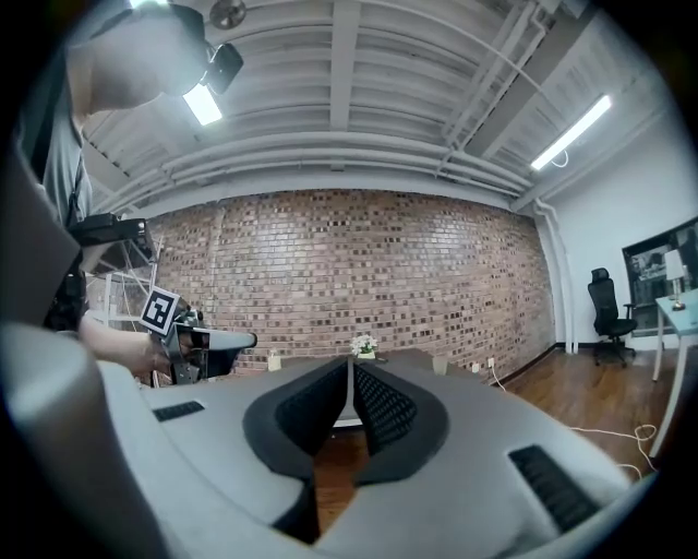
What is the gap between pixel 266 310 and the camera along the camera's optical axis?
4.338 ft

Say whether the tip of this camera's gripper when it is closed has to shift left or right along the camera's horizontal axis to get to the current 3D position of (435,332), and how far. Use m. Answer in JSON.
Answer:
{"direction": "right", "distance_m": 0.829}

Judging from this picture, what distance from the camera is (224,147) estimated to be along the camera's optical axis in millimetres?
1069

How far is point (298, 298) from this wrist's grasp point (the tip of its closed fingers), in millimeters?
1339

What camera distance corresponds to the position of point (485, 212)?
179.3 cm

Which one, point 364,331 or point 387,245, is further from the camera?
point 387,245

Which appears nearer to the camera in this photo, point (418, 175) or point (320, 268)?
point (320, 268)

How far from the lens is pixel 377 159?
1444 millimetres

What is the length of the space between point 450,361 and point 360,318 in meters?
1.028

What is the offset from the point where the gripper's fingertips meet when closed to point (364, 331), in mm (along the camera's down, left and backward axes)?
(423, -143, -1253)

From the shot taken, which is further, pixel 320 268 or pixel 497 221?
pixel 497 221

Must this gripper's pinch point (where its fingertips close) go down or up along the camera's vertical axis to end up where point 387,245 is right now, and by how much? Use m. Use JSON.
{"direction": "up", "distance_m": 0.346}

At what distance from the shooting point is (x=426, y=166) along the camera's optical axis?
4.957ft

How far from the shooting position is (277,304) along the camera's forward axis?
1.342 m

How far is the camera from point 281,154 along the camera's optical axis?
1.260 metres

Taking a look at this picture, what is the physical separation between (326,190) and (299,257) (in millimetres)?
778

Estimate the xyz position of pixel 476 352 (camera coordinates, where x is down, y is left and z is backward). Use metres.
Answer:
(0.813, -1.350, -1.400)

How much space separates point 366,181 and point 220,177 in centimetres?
177.2

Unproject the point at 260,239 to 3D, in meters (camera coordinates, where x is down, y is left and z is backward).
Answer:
(-0.343, 0.846, -1.442)

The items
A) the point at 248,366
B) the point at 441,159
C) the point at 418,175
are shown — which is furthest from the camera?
the point at 418,175

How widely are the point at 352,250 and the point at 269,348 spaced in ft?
3.730

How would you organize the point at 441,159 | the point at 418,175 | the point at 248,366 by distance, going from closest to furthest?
the point at 248,366 → the point at 441,159 → the point at 418,175

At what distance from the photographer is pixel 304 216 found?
1.527 metres

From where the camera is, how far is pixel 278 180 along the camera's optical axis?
5.197 ft

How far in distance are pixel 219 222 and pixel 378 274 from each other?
1.737m

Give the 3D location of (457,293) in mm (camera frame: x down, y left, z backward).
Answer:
(180, -1116, -1508)

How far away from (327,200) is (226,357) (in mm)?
1630
